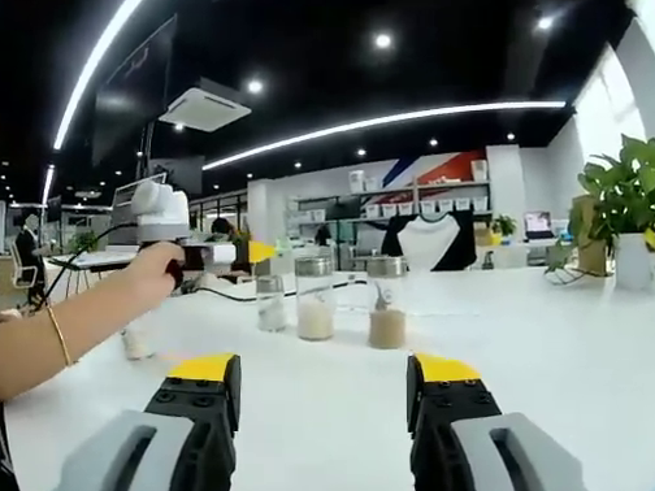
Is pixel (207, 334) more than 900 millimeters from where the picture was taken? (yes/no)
No
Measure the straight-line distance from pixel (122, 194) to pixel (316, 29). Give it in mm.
2450
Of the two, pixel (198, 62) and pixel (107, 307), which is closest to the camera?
pixel (107, 307)
